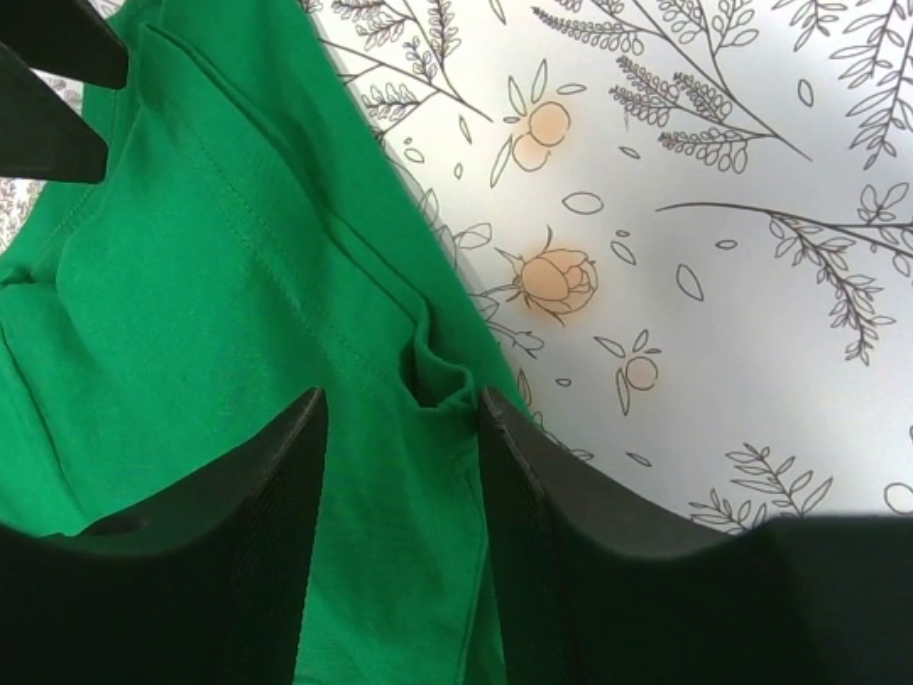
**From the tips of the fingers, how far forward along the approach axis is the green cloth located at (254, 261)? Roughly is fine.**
The green cloth located at (254, 261): 0.04 m.

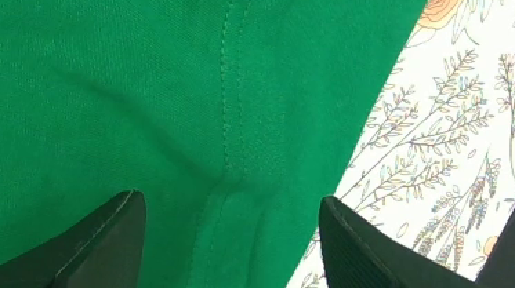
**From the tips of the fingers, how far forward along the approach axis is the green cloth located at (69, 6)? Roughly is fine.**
The green cloth located at (69, 6): 0.04 m.

